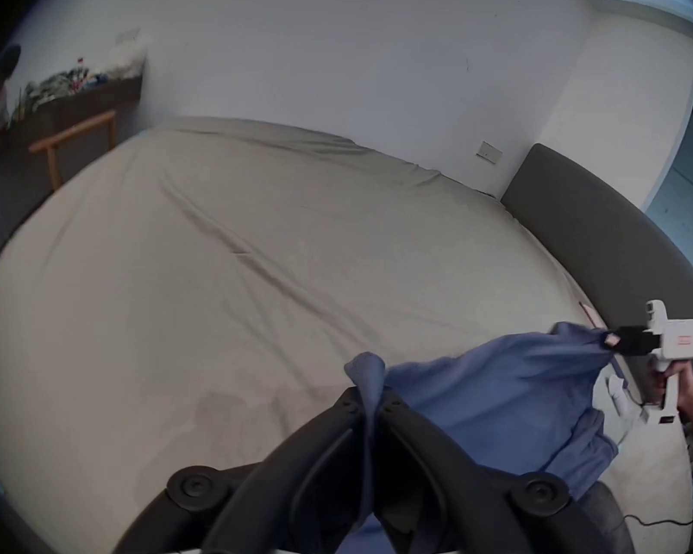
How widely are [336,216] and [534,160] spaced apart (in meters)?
1.399

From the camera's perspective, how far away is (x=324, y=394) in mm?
251

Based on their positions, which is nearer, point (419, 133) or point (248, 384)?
point (248, 384)

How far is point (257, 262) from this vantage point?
0.364 meters

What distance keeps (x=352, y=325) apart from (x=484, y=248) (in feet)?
1.880

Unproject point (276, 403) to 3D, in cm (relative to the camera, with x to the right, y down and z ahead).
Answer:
(-7.6, 13.1, 22.8)

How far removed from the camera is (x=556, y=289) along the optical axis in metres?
0.688

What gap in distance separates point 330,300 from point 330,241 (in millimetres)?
146

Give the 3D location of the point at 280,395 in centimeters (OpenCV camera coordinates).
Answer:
(-7.2, 12.5, 23.6)

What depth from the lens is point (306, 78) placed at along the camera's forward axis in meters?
0.894

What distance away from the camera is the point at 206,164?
56.1 centimetres

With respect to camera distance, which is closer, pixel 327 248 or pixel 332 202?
pixel 327 248

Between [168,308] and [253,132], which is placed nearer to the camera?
[168,308]

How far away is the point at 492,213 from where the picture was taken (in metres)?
1.078

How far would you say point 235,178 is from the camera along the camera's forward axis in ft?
1.757

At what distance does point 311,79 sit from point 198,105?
57.4 cm

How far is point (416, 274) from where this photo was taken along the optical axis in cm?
46.4

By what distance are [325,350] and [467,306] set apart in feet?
0.994

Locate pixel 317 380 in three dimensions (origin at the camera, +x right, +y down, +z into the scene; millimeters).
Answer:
(-34, 116, 261)

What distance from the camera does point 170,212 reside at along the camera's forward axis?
1.269 feet

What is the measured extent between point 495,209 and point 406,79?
83.7 centimetres

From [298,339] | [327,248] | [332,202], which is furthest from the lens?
[332,202]

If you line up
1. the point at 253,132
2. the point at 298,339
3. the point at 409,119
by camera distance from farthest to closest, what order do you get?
the point at 409,119 → the point at 253,132 → the point at 298,339
